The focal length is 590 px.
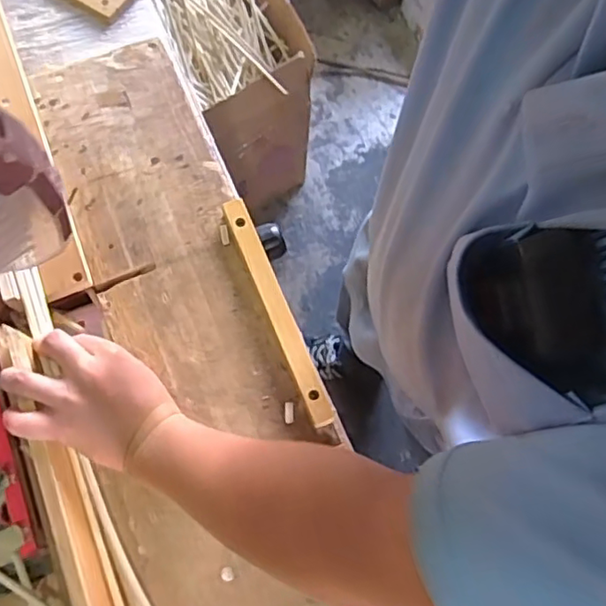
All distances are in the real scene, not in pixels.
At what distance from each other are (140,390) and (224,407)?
0.282ft

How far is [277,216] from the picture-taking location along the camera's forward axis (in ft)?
5.156

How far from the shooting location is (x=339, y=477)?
309 mm

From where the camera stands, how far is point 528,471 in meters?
0.232

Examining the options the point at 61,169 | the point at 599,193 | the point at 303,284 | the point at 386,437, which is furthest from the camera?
the point at 303,284

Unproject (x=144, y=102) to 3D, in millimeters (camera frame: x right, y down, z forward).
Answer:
(-166, -208, 612)

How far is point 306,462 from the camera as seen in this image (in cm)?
33.8

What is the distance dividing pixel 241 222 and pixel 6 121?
0.247 metres

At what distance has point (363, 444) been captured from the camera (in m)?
1.313

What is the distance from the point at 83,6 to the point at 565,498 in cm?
84.8

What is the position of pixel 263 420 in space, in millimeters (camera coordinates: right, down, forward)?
(-34, 102, 507)

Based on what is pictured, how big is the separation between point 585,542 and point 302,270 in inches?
51.78

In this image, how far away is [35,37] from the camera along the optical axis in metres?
0.779

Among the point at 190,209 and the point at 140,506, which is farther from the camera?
the point at 190,209

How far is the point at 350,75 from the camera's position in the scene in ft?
5.572

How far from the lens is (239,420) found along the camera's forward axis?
508 millimetres

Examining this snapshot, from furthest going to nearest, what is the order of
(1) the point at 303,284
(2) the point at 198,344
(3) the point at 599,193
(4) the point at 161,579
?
(1) the point at 303,284 > (2) the point at 198,344 > (4) the point at 161,579 > (3) the point at 599,193

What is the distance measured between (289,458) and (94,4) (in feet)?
2.380

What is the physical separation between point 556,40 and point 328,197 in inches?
52.72

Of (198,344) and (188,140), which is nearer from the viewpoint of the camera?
(198,344)

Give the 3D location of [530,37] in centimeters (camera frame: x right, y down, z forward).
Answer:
(9.2, -10.8, 24.5)

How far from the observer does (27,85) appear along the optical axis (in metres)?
0.609

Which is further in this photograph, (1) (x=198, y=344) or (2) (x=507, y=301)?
(1) (x=198, y=344)
